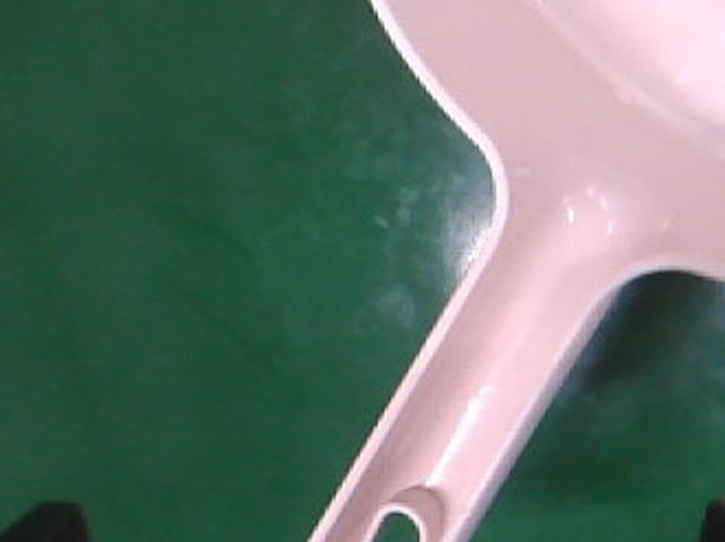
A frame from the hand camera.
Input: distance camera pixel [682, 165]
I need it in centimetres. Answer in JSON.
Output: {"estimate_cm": 23.3}
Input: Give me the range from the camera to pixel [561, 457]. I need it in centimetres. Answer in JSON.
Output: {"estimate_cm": 30.2}
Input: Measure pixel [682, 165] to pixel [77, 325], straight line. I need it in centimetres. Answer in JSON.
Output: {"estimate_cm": 23.3}
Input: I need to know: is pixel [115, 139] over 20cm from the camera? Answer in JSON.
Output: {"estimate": true}
